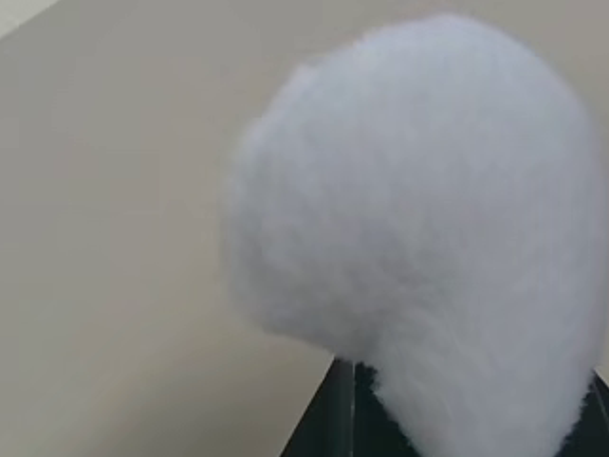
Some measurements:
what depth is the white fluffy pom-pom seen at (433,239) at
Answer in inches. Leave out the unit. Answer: 2.4
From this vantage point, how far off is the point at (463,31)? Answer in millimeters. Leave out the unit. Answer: 65
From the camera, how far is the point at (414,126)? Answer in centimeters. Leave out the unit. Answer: 6.2
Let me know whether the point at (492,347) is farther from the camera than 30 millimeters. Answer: yes
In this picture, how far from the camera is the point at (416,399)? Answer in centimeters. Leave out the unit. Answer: 6.4
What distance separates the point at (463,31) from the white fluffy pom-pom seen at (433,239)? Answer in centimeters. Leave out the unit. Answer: 1.9
